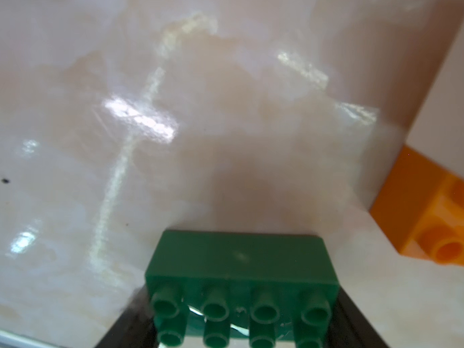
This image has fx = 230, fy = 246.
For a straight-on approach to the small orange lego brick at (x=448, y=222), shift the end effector 5.6 centimetres to the right and 4.7 centimetres up.
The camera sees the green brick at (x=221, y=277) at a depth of 7.2 centimetres.
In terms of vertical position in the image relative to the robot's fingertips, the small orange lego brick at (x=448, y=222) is further up.
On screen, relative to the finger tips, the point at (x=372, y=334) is lower.
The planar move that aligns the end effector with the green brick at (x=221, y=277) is 0.5 centimetres to the left and 2.5 centimetres up.
